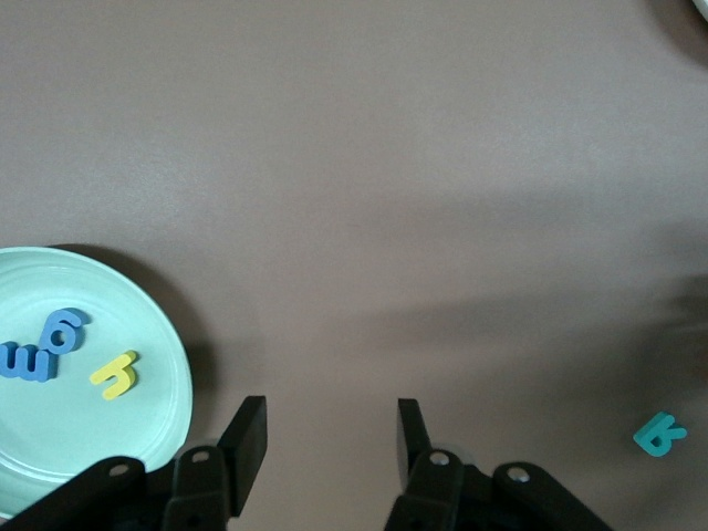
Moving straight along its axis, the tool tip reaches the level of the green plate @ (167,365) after 14 cm.
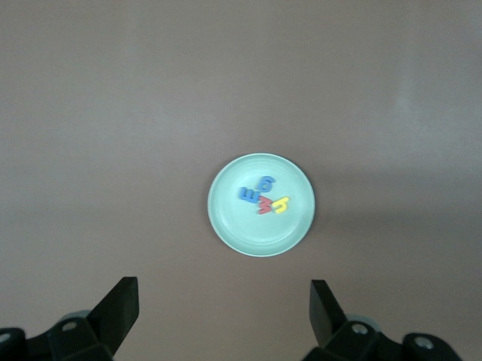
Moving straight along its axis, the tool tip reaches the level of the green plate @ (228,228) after 41 cm.
